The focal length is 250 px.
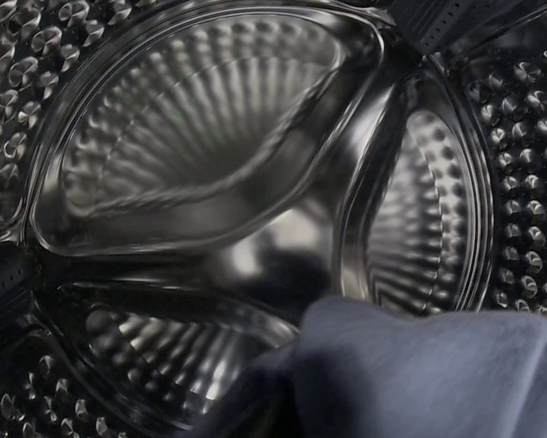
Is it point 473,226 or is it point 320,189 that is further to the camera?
point 473,226

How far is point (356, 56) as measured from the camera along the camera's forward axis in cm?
21.1

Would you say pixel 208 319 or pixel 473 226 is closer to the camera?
pixel 208 319

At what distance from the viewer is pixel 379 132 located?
8.05 inches

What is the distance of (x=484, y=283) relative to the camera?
0.719 feet

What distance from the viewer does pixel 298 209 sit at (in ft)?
0.602

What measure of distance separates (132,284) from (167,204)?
79 mm

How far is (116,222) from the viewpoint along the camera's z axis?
0.672 feet

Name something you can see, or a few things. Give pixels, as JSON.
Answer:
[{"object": "drum", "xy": [194, 132]}]

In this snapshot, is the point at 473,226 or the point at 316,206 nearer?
the point at 316,206

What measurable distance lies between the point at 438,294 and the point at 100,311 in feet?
1.201

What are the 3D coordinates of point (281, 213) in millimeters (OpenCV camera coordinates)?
(6, -5, 185)

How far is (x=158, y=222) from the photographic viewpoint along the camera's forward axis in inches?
7.87

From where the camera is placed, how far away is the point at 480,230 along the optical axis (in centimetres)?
23.1

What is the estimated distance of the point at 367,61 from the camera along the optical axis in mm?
212

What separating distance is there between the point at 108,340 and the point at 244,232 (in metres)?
0.172

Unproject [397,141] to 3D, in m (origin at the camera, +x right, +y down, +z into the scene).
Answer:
(0.113, -0.078, 0.214)

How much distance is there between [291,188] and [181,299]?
0.420ft
